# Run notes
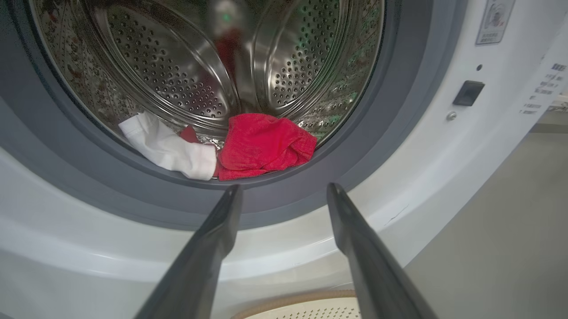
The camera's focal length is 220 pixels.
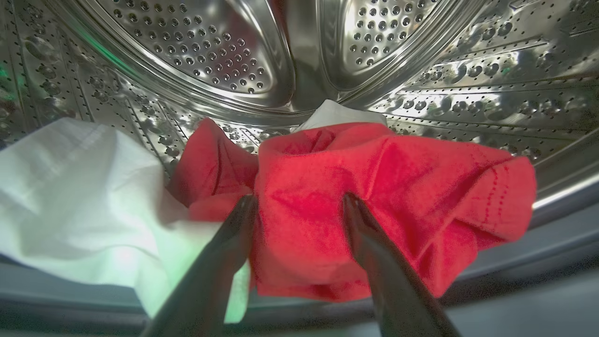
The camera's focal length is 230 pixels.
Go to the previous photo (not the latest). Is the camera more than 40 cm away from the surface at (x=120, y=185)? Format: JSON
{"value": false}
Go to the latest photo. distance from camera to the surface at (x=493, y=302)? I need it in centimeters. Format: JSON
{"value_cm": 9.4}
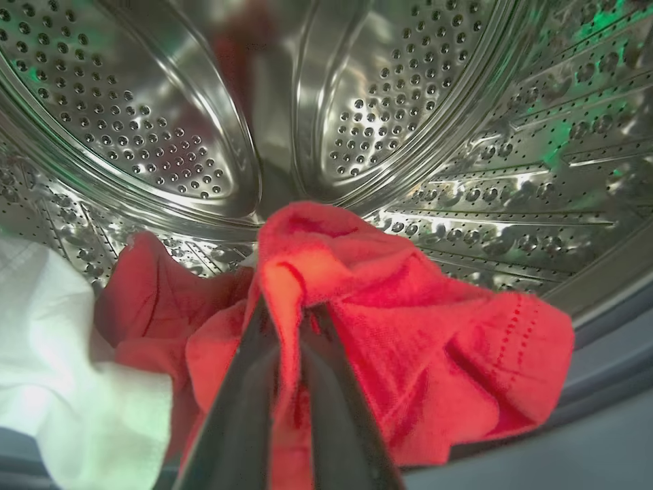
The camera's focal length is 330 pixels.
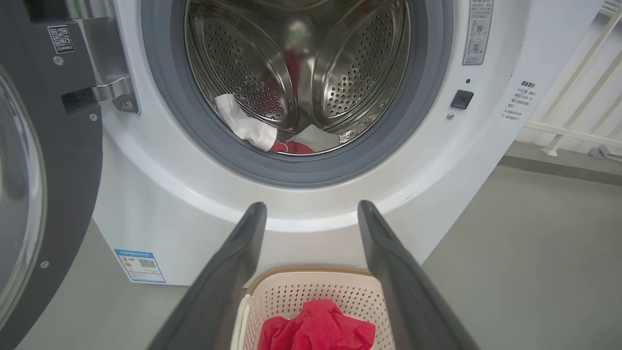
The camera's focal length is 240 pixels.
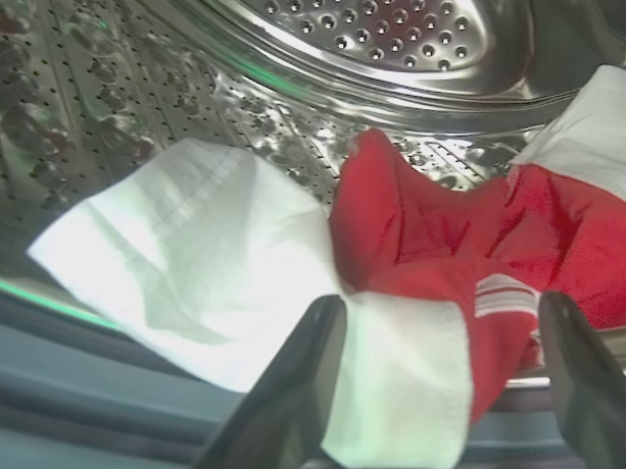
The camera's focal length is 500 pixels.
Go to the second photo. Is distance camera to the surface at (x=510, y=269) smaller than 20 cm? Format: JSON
{"value": true}
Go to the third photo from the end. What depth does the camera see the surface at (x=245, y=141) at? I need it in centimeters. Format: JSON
{"value_cm": 33.1}
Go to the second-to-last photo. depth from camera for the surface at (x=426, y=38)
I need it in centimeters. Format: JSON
{"value_cm": 25.7}
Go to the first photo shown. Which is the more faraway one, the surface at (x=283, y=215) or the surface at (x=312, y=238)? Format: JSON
{"value": "surface at (x=312, y=238)"}
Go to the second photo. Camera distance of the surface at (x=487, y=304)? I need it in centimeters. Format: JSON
{"value_cm": 9.5}
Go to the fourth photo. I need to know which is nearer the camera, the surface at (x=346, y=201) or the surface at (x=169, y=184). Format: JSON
{"value": "surface at (x=169, y=184)"}
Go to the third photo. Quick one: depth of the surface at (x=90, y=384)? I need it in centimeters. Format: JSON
{"value_cm": 11.0}
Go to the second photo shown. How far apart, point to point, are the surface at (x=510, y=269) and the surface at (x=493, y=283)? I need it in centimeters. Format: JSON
{"value_cm": 1.0}
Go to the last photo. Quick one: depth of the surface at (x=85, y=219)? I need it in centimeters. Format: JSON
{"value_cm": 13.9}
